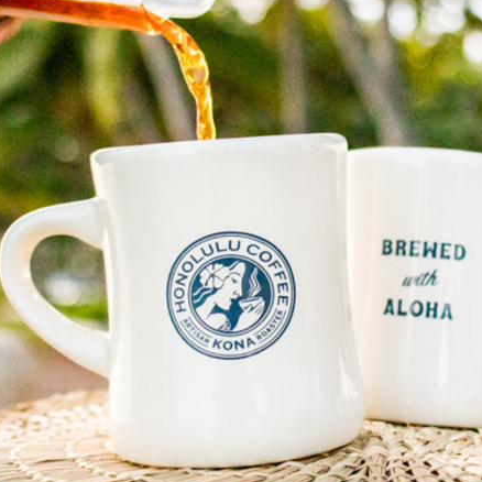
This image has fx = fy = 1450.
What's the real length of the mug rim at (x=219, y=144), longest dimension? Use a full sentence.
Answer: At full length, the mug rim at (x=219, y=144) measures close to 7.6 centimeters.
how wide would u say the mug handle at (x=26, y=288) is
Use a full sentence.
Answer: The mug handle at (x=26, y=288) is approximately 3.3 centimeters in width.
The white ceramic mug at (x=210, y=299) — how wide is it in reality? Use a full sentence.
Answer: The true width of the white ceramic mug at (x=210, y=299) is 8.7 centimeters.
